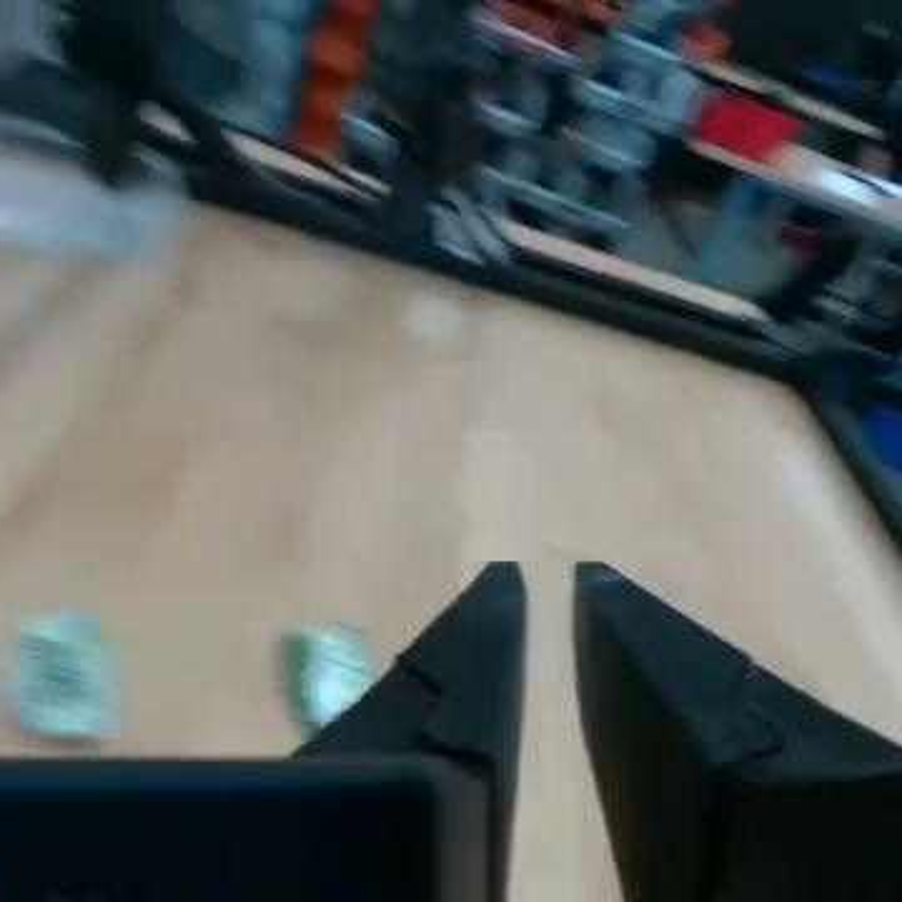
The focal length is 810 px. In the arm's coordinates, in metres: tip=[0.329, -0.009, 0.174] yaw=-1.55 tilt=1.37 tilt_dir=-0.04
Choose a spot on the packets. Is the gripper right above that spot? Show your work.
Packets: at (331, 677)
Going straight down, the gripper lands: below the picture
Error right in the picture ≈ -0.010 m
Error up in the picture ≈ 0.129 m
Picture right, in the arm's axes = (cos(yaw), sin(yaw)) = (cos(-1.55), sin(-1.55)) = (0.021, -1.000)
Picture up, in the arm's axes = (-sin(yaw), cos(yaw)) = (1.000, 0.021)
Move = error right * picture right + error up * picture up = -0.010 * (0.021, -1.000) + 0.129 * (1.000, 0.021) = (0.129, 0.013) m
New position = tip + move = (0.329, -0.009) + (0.129, 0.013) = (0.458, 0.004) m
Length of the move = sqrt(0.129^2 + 0.013^2) = 0.130 m
Lined up (within 0.02 m)? 0.130 >= 0.02, so no
